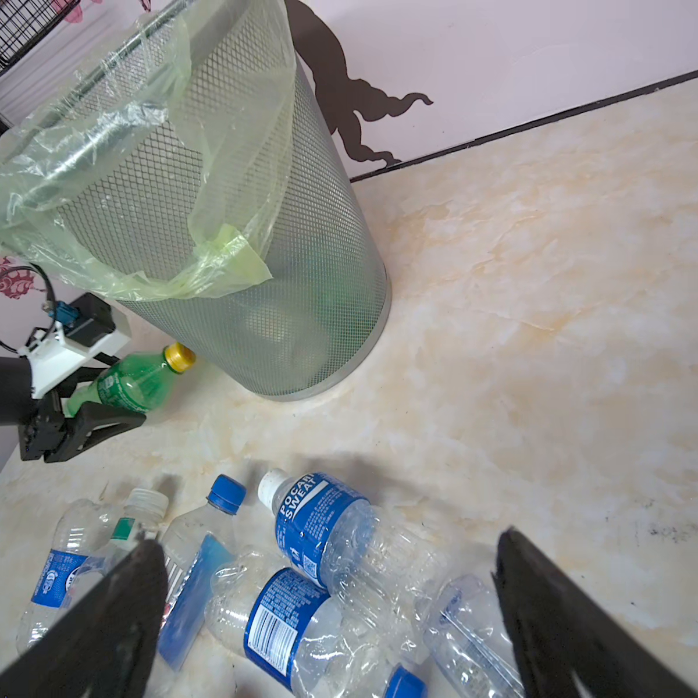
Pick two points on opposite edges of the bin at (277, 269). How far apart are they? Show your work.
Physical span: about 20.7 cm
Opposite edges: (143, 317), (292, 40)
Apparent span = sqrt((292 - 143)^2 + (317 - 40)^2) = 315 px
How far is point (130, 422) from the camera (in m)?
0.406
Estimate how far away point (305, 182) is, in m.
0.275
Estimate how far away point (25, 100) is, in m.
0.659
